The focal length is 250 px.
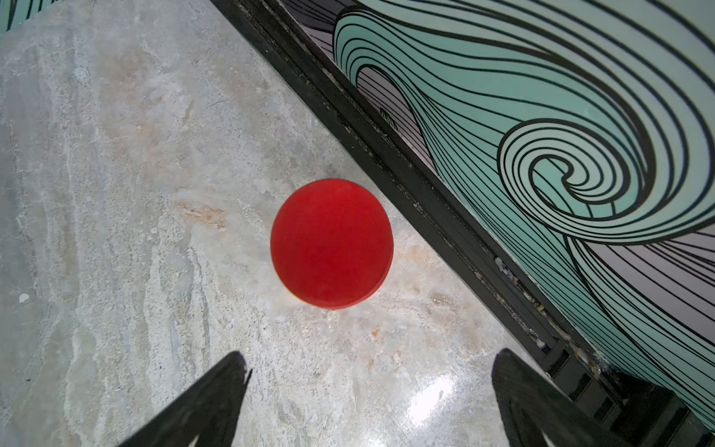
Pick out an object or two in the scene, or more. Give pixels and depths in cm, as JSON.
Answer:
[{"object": "red lid", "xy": [331, 244], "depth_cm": 13.9}]

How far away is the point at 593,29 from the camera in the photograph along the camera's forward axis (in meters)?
0.123

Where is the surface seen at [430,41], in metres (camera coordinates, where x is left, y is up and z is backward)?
(-0.051, 0.129, -0.193)

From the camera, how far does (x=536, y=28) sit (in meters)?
0.139

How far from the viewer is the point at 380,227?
145 millimetres

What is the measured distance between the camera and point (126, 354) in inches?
8.86

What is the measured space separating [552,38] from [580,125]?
0.170ft

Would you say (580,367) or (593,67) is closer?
(593,67)

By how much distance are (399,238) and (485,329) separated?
0.118 metres

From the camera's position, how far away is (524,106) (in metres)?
0.172

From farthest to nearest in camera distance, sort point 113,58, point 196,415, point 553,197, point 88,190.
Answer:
1. point 113,58
2. point 88,190
3. point 553,197
4. point 196,415

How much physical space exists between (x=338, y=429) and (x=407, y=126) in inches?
11.44

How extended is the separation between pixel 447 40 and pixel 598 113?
0.105m

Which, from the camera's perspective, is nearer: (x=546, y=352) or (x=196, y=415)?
(x=196, y=415)

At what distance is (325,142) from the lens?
27.1 centimetres

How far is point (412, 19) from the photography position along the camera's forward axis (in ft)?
0.624

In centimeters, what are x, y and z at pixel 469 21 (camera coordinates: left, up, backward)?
(-6.8, 12.0, -16.3)

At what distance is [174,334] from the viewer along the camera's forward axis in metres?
0.230
